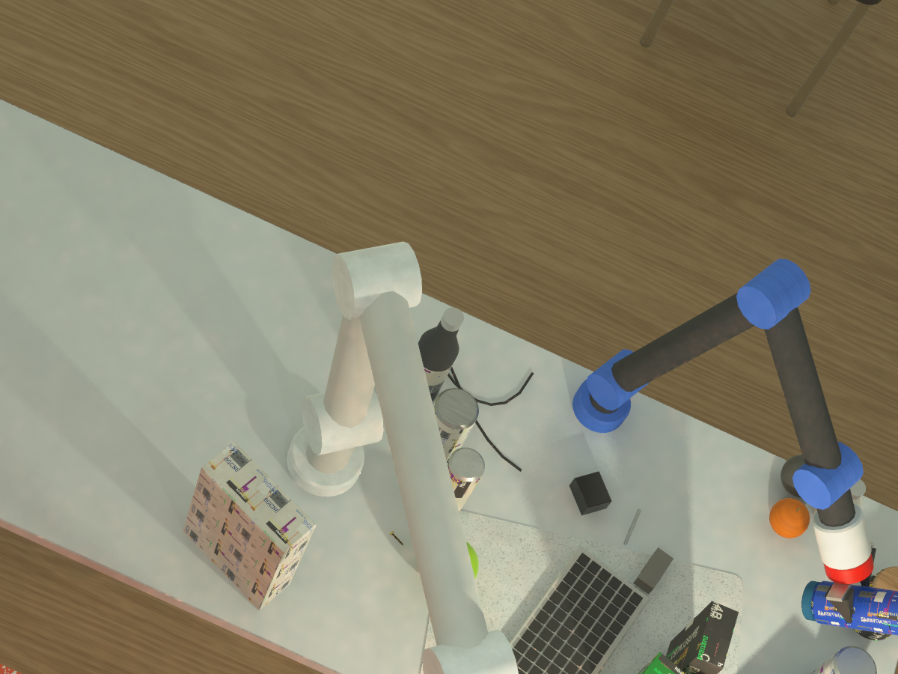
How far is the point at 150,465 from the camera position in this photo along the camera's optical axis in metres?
2.74

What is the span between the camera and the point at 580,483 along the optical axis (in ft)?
9.36

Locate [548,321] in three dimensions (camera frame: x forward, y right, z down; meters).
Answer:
(4.063, 0.211, -0.033)

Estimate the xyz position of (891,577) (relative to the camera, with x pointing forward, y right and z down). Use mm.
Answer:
(2814, 653, 354)

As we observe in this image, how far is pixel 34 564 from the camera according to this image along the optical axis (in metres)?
3.56

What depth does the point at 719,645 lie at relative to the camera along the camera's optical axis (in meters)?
2.62

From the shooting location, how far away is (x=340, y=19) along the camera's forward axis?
430.5 cm

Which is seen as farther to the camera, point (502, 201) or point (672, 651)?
point (502, 201)

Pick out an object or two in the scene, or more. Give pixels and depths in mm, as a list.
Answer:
- bottle [440, 349]: 2748 mm
- box [653, 571]: 2818 mm

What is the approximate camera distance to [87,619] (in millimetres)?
3533

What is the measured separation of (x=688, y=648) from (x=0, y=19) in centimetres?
223.5

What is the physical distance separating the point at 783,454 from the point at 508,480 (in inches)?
52.57

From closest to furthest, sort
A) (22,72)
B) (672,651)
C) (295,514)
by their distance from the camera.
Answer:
(295,514)
(672,651)
(22,72)

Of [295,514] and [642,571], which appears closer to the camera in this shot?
[295,514]

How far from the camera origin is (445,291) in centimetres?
403.8

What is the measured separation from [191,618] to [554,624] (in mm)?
1050

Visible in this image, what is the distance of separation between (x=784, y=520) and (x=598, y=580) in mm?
311

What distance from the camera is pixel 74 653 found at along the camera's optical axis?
3.50 meters
